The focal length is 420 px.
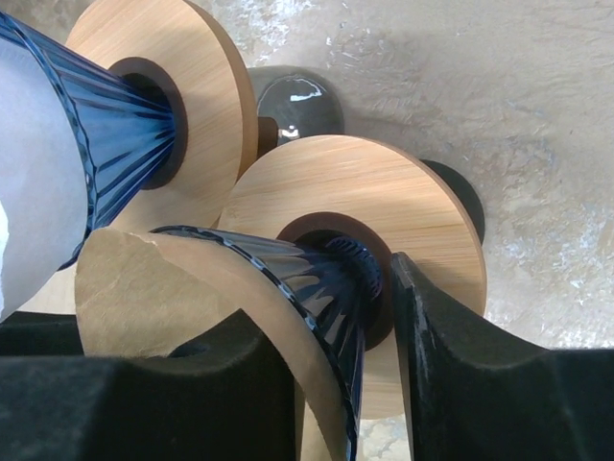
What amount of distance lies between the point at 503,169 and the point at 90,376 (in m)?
0.267

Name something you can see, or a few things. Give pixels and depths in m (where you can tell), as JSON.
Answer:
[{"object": "blue glass dripper", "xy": [319, 274]}, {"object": "wooden collar", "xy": [359, 183], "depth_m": 0.147}, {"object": "brown paper filter", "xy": [137, 289]}]

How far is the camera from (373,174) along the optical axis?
144mm

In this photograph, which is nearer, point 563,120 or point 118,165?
point 118,165

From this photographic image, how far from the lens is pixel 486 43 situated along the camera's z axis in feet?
0.808

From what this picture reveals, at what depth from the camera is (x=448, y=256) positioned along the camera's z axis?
14.2 centimetres

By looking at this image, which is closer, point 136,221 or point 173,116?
point 173,116

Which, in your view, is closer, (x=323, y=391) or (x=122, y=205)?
(x=323, y=391)

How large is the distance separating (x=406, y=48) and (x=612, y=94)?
0.127 metres

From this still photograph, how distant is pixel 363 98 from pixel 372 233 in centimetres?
17.4

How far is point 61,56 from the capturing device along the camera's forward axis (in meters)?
0.144

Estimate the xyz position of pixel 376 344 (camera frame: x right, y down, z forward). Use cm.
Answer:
(2.7, 4.4, 15.7)

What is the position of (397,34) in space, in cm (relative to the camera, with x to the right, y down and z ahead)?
(6.0, -13.1, 27.3)

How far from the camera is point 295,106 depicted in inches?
12.47

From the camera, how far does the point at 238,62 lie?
17.8 cm

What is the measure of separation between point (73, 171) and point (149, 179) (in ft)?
0.187

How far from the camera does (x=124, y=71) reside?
0.198 meters

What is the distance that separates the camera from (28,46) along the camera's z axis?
0.133m
